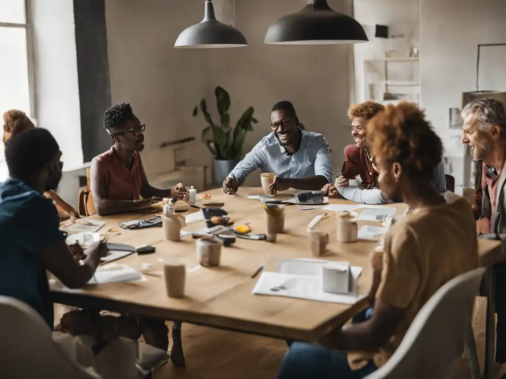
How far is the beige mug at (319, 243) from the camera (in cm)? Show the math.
Opposite edges: (317, 230), (317, 257)
Physical size ≈ 10.2 cm
Apparent size = 257 − 230 = 27 px
Focal length ≈ 690 px
Depth = focal length × physical size ÷ apparent size = 690 × 10.2 ÷ 27 = 260.7 cm
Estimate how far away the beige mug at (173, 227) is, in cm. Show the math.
Opposite edges: (174, 212), (174, 241)
Physical size ≈ 12.1 cm
Apparent size = 241 − 212 = 29 px
Depth = focal length × physical size ÷ apparent size = 690 × 12.1 ÷ 29 = 287.9 cm
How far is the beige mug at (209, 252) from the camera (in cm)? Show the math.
Opposite edges: (209, 237), (209, 267)
Physical size ≈ 10.8 cm
Apparent size = 267 − 237 = 30 px
Depth = focal length × physical size ÷ apparent size = 690 × 10.8 ÷ 30 = 248.4 cm
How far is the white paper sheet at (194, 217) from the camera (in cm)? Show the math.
Opposite edges: (185, 219), (203, 214)
Physical size ≈ 9.3 cm
Apparent size = √((203 − 185)² + (219 − 214)²) = 19 px
Depth = focal length × physical size ÷ apparent size = 690 × 9.3 ÷ 19 = 337.7 cm
